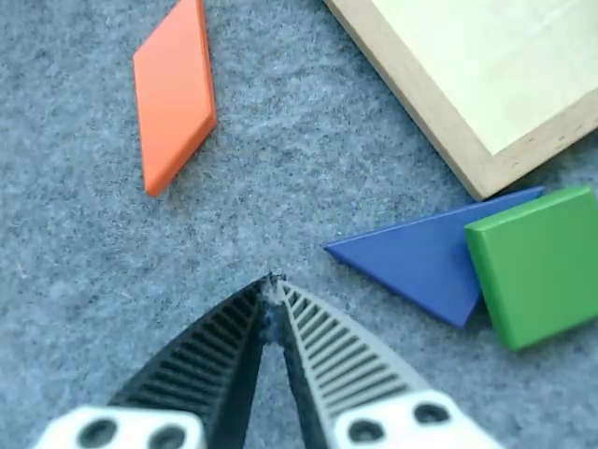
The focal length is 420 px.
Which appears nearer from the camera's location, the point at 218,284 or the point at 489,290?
the point at 489,290

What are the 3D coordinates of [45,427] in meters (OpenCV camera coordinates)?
(-0.090, 0.072, 0.149)

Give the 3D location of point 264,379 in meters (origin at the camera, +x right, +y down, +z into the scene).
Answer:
(-0.012, 0.050, 0.136)

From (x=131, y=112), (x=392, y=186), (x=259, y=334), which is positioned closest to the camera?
(x=259, y=334)

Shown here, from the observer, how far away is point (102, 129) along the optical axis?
158 mm

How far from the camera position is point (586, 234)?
11.3cm

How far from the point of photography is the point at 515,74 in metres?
0.126

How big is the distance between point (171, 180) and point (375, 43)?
8.3 cm

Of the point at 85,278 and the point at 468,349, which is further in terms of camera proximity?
the point at 85,278

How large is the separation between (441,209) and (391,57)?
0.050 m

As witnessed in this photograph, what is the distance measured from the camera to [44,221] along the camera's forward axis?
0.158m

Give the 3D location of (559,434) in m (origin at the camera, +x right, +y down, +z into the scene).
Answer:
(0.073, 0.059, 0.119)

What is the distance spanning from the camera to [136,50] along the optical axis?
0.519ft

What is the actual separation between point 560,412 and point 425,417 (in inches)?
2.73

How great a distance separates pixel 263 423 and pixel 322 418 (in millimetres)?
65

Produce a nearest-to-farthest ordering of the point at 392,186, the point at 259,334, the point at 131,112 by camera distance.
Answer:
the point at 259,334 → the point at 392,186 → the point at 131,112

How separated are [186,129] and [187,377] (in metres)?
0.084

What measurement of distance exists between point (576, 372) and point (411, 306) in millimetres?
49

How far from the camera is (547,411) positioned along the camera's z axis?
0.120 m

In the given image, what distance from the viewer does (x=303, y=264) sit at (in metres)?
0.139

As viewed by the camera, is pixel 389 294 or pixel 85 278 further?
pixel 85 278

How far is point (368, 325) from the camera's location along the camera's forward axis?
0.132 meters

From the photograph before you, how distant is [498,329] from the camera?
0.114 meters
